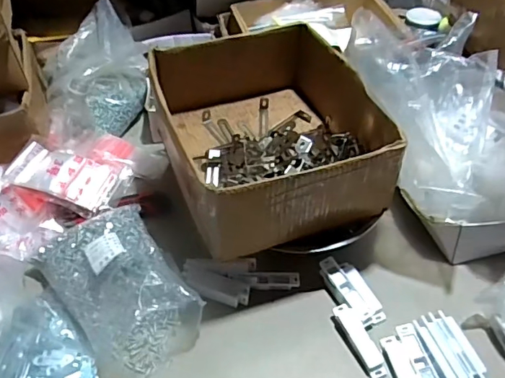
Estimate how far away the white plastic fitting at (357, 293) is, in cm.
63.3
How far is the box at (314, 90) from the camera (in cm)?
67.2
